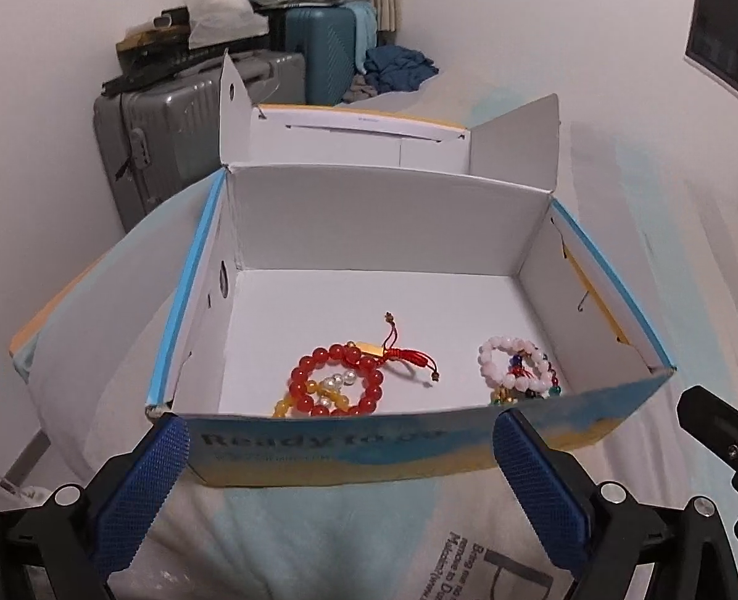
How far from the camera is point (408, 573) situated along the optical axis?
211mm

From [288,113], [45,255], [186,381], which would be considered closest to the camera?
[186,381]

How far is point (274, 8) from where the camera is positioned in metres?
0.702

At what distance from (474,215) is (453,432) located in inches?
9.79

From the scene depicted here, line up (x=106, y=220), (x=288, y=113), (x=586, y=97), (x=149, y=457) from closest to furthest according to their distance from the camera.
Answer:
(x=149, y=457), (x=288, y=113), (x=106, y=220), (x=586, y=97)

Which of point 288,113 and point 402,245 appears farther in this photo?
point 288,113

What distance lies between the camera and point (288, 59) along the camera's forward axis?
71.9 centimetres

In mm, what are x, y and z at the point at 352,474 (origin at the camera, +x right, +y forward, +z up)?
(-10, 231, -114)

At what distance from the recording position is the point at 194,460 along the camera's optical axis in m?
0.192

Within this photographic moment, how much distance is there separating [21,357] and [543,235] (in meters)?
0.623

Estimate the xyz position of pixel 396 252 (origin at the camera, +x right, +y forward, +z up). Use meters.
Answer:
(0.029, 0.397, 0.049)

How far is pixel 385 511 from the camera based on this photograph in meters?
0.239

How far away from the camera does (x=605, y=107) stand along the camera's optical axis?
0.956 meters

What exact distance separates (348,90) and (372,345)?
2.999 ft

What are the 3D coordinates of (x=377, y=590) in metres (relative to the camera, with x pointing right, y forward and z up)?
(0.010, 0.206, -0.199)

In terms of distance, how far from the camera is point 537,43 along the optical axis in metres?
0.926

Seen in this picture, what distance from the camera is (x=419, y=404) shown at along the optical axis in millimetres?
302

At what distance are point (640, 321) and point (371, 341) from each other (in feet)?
0.777

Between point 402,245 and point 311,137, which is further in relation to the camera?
point 311,137

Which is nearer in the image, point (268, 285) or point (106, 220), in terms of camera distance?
point (268, 285)

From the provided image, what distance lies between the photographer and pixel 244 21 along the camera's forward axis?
0.613 m

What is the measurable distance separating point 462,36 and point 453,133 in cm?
77.3

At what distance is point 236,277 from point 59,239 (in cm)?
57.5
